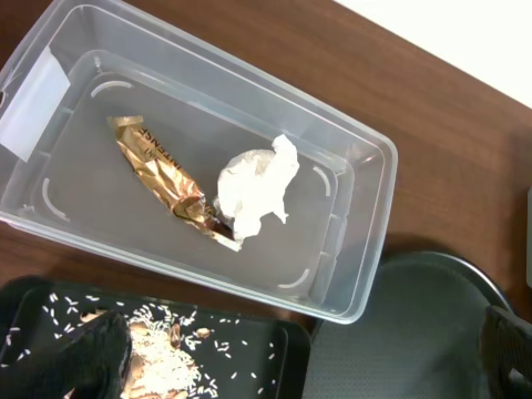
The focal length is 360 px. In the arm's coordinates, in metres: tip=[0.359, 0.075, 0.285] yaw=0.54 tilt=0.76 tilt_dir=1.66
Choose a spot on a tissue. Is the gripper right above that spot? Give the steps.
Tissue: pixel (259, 171)
Spot straight below the gripper: (193, 290)
Offset right in the image ≈ 0.052 m
Offset up in the image ≈ 0.117 m
Image right, in the arm's axes = (cos(yaw), sin(yaw)) = (cos(0.54), sin(0.54)) = (0.858, 0.514)
Image up, in the arm's axes = (-sin(yaw), cos(yaw)) = (-0.514, 0.858)
Move = offset right × image right + offset up × image up = 0.052 × (0.858, 0.514) + 0.117 × (-0.514, 0.858) = (-0.016, 0.127) m
Goal = tip + move = (0.359, 0.075) + (-0.016, 0.127) = (0.343, 0.202) m
Length of the move = √((-0.016)² + 0.127²) = 0.128 m
Lined up (within 0.02 m)? 0.128 ≥ 0.02, so no
